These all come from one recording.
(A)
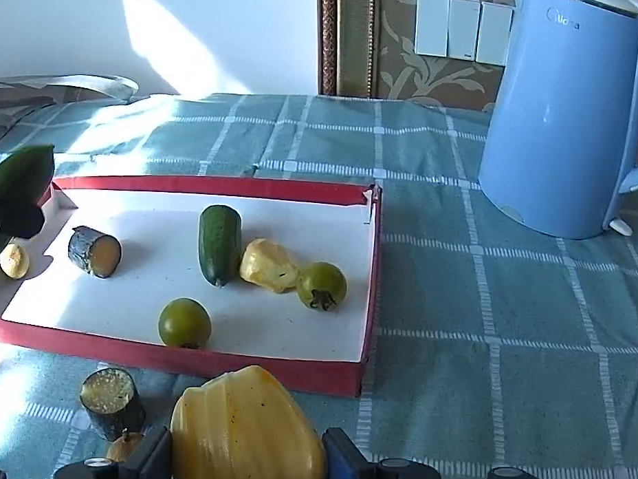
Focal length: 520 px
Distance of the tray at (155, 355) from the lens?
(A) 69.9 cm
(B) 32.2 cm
B
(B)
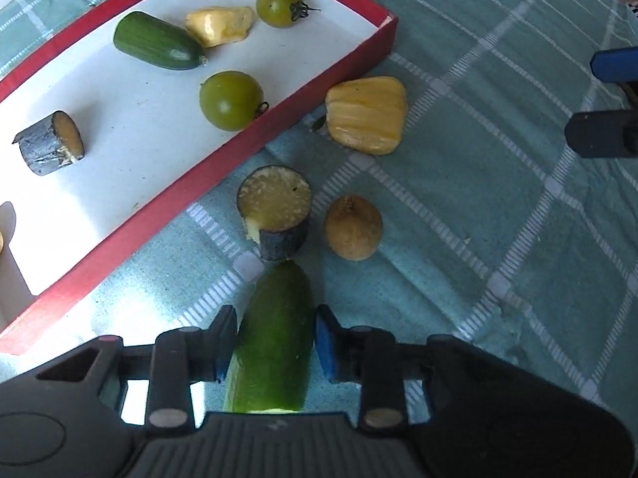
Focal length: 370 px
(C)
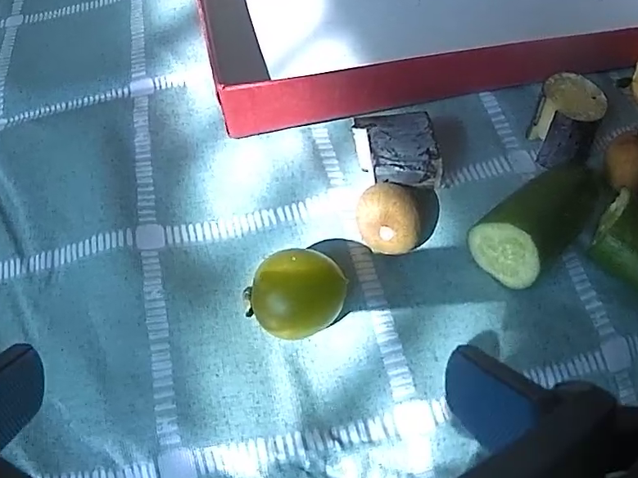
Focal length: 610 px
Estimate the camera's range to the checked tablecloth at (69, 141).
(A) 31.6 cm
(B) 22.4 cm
A
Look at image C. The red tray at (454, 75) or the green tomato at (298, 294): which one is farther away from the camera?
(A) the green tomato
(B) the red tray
B
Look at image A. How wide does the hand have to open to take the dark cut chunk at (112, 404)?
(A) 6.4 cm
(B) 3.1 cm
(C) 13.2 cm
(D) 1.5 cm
B
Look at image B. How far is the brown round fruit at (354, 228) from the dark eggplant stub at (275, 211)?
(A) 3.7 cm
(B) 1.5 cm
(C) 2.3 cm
A
